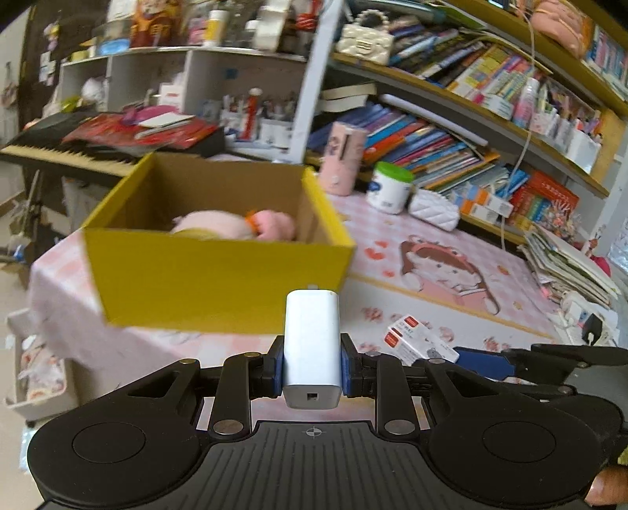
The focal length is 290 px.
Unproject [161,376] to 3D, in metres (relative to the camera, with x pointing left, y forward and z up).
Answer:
(0.049, 0.080, -0.034)

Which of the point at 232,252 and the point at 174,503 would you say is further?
the point at 232,252

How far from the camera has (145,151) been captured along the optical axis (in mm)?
536

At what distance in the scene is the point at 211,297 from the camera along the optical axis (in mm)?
260

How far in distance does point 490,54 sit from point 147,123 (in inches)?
38.18

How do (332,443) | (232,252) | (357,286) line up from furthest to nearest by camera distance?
(357,286) > (232,252) > (332,443)

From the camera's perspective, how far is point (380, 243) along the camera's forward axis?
1.792 feet

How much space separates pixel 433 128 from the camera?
0.698 metres

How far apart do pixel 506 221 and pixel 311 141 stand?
25.41 inches

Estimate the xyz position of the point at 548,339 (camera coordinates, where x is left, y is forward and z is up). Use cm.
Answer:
(-46.5, 43.3, -13.7)

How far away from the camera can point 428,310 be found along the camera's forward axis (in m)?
0.417

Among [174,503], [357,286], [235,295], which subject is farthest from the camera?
[357,286]

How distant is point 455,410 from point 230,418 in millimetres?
57

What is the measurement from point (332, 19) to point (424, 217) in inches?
21.68

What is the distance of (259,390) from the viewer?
97 mm

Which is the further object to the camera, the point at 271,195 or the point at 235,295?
the point at 271,195

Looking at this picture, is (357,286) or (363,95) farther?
(363,95)

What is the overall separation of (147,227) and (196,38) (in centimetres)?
73.2

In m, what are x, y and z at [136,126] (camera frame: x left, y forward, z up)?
(0.497, 0.629, 0.400)

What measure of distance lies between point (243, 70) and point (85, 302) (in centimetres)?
99.9

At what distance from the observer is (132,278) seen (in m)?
0.224

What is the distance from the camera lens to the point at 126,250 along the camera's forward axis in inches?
8.15

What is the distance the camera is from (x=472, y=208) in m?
0.731
